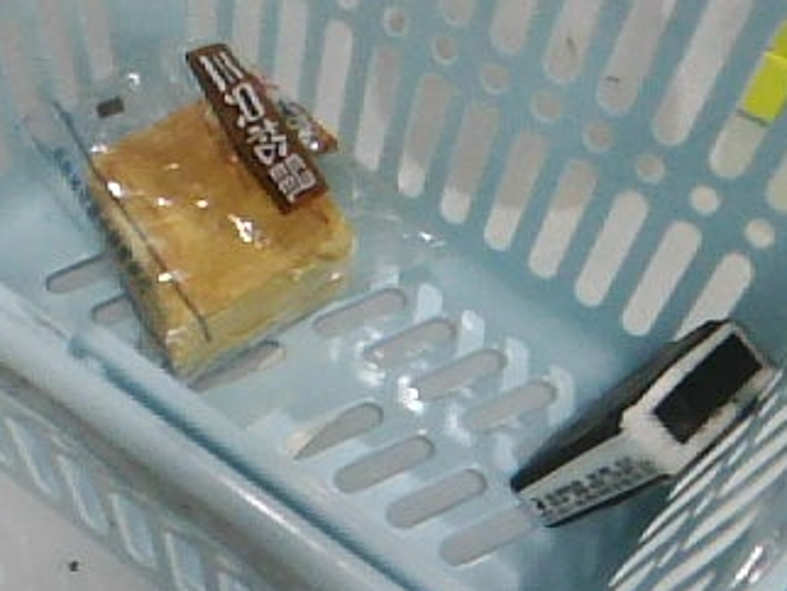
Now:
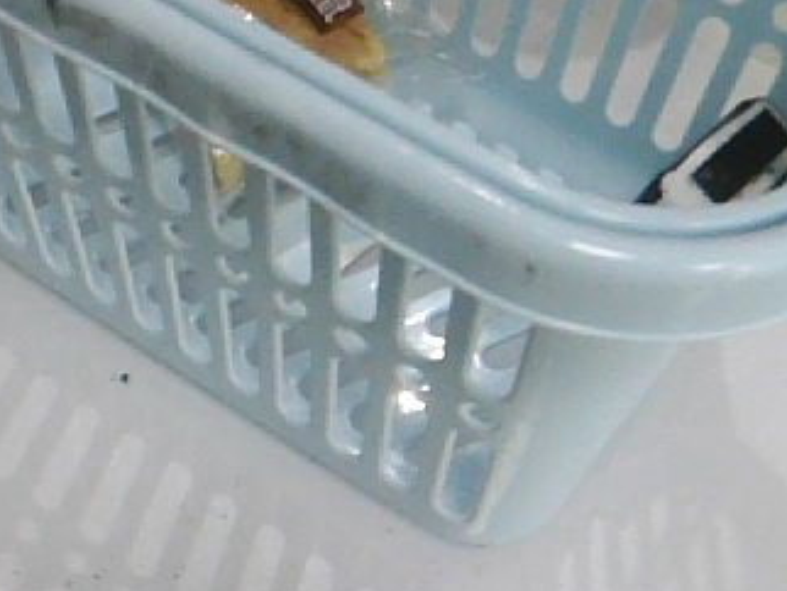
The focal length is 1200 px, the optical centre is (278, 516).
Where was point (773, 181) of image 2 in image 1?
[738, 413]
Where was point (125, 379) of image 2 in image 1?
[75, 567]
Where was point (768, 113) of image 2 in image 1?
[736, 338]
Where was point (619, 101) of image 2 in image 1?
[589, 280]
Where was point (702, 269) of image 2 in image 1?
out of view
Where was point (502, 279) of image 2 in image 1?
out of view
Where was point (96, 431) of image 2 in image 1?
out of view
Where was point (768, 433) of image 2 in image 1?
out of view
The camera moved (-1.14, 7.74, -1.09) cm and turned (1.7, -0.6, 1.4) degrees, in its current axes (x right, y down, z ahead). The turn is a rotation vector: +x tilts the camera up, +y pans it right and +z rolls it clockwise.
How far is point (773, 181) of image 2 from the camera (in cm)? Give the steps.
Same point in image 1: (738, 413)
Lens distortion: small
Without the rotation = (738, 413) rotated by (-1.7, 0.6, -1.4) degrees = (749, 437)
Shift in y = 437 − 181 = 256 px
Pixels from centre = 437 − 516 = -79 px
Depth = (focal length × move down − pixels from centre × move ahead) / shift = (1200 × 7.74 − (-79) × (-1.09)) / 256 = (9288 − 86.11) / 256 = 9201.89 / 256 = 35.9 cm
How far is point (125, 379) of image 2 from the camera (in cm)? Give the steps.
Same point in image 1: (75, 567)
Lens distortion: small
Without the rotation = (75, 567) rotated by (-1.7, 0.6, -1.4) degrees = (89, 607)
Shift in y = 607 − 379 = 228 px
Pixels from centre = 607 − 516 = 91 px
Depth = (focal length × move down − pixels from centre × move ahead) / shift = (1200 × 7.74 − 91 × (-1.09)) / 228 = (9288 − (-99.19)) / 228 = 9387.19 / 228 = 41.2 cm
